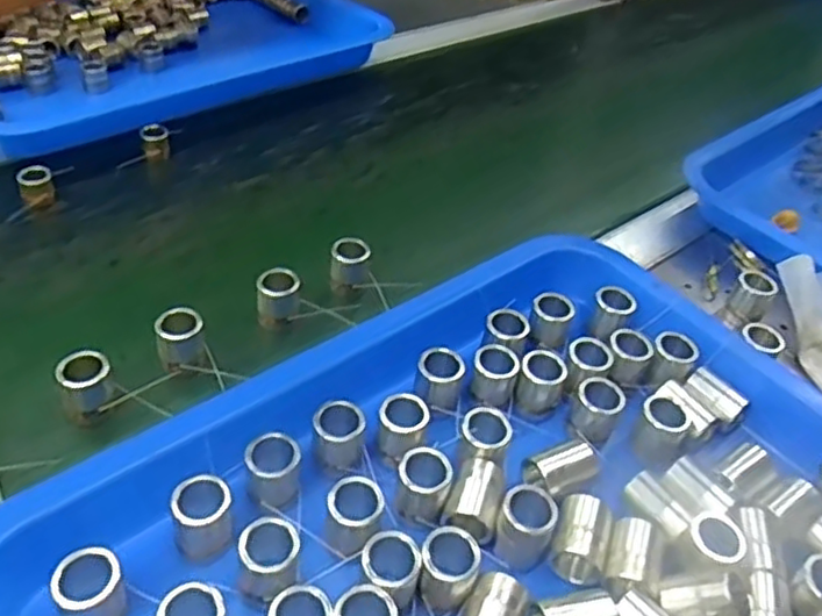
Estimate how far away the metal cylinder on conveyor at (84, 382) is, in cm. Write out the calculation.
Opposite edges: (84, 349), (84, 424)
True size ≈ 3.7 cm
Size in pixels = 424 − 349 = 75 px
Focal length ≈ 750 px
Distance = focal length × true size ÷ size in pixels = 750 × 3.7 ÷ 75 = 37.0 cm
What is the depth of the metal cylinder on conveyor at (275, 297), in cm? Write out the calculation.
Opposite edges: (278, 267), (278, 327)
True size ≈ 3.5 cm
Size in pixels = 327 − 267 = 60 px
Distance = focal length × true size ÷ size in pixels = 750 × 3.5 ÷ 60 = 43.8 cm
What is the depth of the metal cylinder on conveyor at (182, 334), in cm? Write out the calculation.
Opposite edges: (179, 306), (179, 369)
True size ≈ 3.3 cm
Size in pixels = 369 − 306 = 63 px
Distance = focal length × true size ÷ size in pixels = 750 × 3.3 ÷ 63 = 39.3 cm
